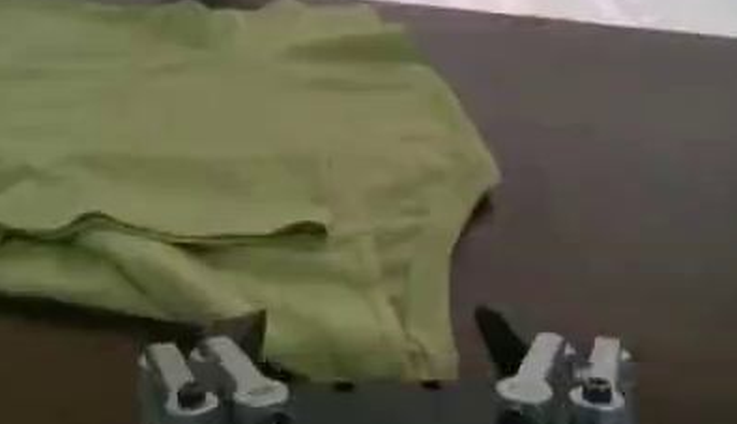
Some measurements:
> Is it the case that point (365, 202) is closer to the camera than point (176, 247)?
no
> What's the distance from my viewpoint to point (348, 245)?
0.324 m
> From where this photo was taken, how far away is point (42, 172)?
0.338 m
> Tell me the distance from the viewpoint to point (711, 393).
0.285 m
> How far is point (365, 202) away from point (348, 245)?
0.041 m
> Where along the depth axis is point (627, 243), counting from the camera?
0.363 m
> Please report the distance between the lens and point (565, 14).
0.775 m
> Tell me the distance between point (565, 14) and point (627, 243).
0.504 m
